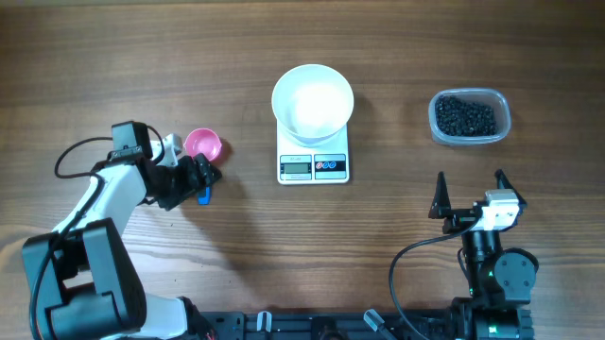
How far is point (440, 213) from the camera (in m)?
0.691
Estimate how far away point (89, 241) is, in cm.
44.4
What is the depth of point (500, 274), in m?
0.583
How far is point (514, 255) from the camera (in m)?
0.592
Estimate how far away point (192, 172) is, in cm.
80.0
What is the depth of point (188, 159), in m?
0.805
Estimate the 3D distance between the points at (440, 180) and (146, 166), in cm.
47.6
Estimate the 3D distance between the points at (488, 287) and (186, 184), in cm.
53.5
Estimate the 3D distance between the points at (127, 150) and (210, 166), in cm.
18.4
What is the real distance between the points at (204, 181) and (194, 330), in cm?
26.2
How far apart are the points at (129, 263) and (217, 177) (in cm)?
40.5
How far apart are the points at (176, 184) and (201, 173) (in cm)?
5.5
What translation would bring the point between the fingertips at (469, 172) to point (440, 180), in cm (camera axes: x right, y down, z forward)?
-5.4, 1.4, -1.2
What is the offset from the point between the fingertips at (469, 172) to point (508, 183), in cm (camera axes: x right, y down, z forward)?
5.2, 1.8, -3.0
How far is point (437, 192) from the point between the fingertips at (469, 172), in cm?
6.5
